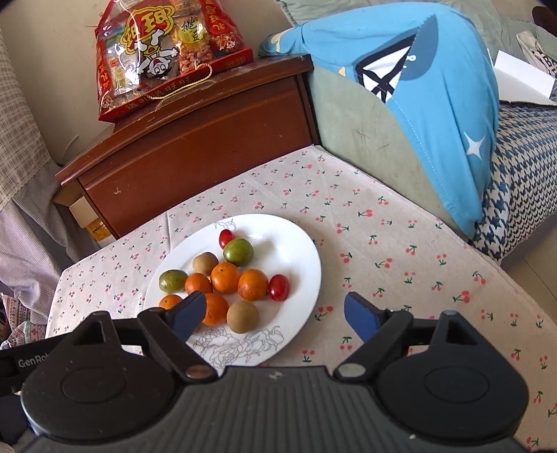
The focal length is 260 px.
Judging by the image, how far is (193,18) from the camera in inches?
15.69

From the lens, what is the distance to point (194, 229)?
0.364 m

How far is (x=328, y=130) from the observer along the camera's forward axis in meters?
0.422

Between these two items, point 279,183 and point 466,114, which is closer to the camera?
point 466,114

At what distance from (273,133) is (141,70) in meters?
0.349

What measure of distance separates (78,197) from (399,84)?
0.743 m

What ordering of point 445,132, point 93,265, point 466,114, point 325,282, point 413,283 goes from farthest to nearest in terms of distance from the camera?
point 93,265 → point 325,282 → point 413,283 → point 445,132 → point 466,114

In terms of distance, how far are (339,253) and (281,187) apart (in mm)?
160

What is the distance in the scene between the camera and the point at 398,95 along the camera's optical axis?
206 millimetres

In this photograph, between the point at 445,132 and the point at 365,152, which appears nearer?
the point at 445,132

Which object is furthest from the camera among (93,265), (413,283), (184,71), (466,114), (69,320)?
(184,71)

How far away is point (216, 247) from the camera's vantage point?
0.318 metres

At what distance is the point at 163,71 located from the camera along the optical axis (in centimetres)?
46.0

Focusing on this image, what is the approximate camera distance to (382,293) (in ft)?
0.714

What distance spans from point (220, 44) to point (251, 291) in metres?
0.523

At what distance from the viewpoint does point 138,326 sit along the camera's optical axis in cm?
7.9

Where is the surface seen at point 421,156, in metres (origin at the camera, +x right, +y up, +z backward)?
(0.142, 0.076, -0.215)

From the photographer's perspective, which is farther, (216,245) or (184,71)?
(184,71)

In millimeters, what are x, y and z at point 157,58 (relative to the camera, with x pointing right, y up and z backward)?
(-260, 387, -433)

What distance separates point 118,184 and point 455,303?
0.514 metres

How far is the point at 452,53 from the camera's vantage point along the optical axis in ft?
0.415

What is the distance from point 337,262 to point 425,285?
93 millimetres

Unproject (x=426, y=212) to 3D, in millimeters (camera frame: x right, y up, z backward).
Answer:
(165, 24, -248)
